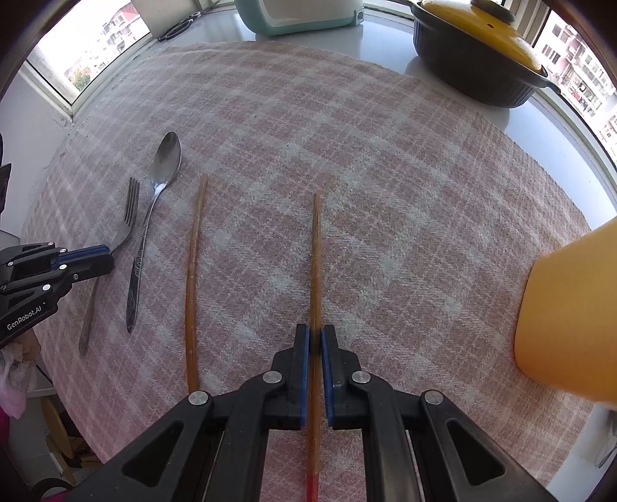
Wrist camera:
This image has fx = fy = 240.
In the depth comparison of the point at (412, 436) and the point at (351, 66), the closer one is the point at (412, 436).
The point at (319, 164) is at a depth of 15 cm.
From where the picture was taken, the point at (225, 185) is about 15 cm away.
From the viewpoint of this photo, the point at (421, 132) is 15 cm away.
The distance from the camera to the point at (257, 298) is 14 cm.
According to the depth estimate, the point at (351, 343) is 13 cm from the camera.
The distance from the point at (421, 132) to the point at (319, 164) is 9 cm.
